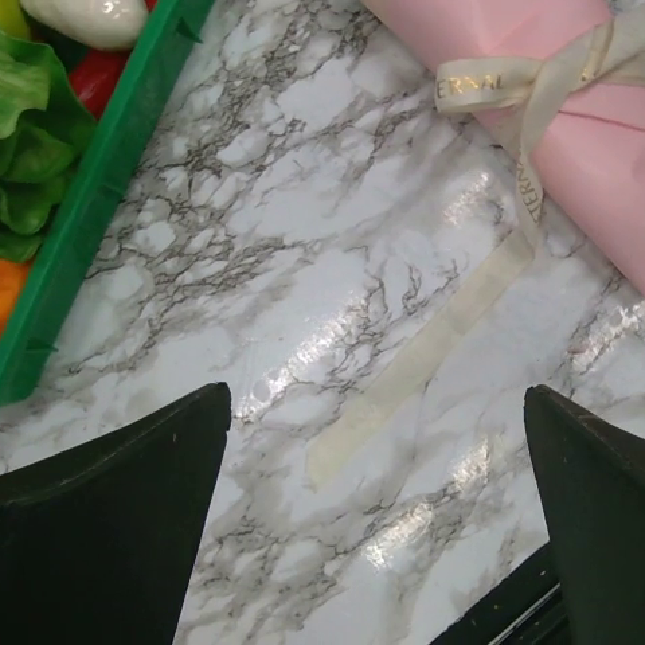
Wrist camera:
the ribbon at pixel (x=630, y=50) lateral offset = right 146 millimeters
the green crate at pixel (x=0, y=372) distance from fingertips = 304 millimeters
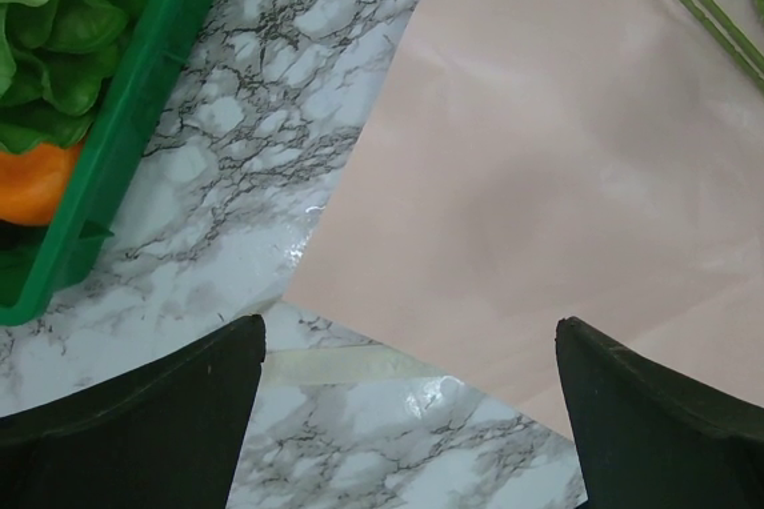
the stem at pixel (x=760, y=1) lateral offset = right 201 millimeters
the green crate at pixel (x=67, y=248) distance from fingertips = 258 millimeters
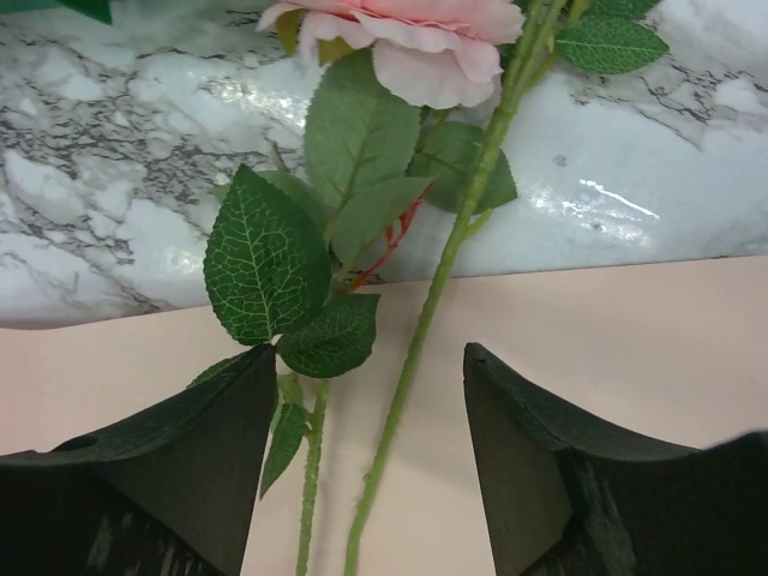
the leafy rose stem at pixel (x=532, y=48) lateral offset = right 53 millimeters
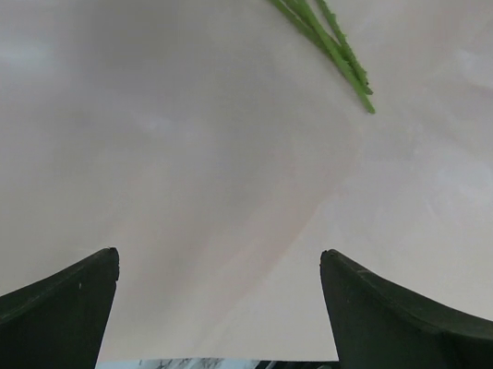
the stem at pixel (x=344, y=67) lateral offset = right 94 millimeters
